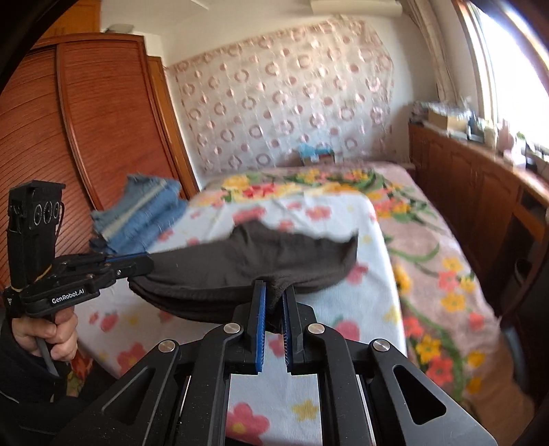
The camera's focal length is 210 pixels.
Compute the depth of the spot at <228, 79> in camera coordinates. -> The depth is 5.6 ft.
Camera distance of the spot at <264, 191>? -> Depth: 4.0 ft.
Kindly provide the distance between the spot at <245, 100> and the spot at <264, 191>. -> My estimate is 4.3 ft.
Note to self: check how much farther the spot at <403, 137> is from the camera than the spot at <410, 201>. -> The gap is 2.7 ft.
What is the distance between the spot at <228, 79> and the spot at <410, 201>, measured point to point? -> roughly 6.5 ft
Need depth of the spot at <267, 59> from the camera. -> Its depth is about 5.0 ft.
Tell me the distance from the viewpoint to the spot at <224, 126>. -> Roughly 6.7 ft.
